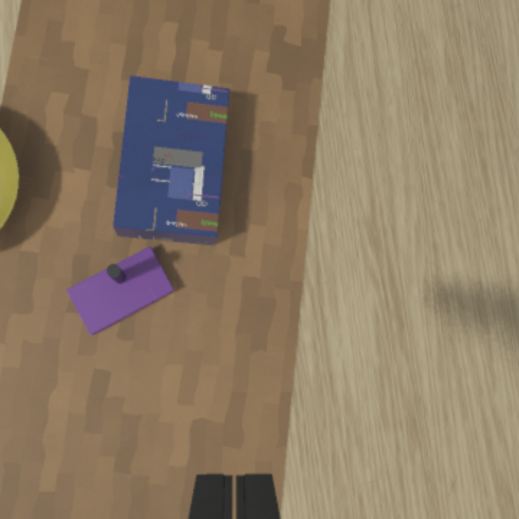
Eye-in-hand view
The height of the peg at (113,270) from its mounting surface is 4 centimetres.
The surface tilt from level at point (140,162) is 0°.
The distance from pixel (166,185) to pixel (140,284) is 7 centimetres.
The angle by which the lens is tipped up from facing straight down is 12°.
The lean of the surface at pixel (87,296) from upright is 90°.
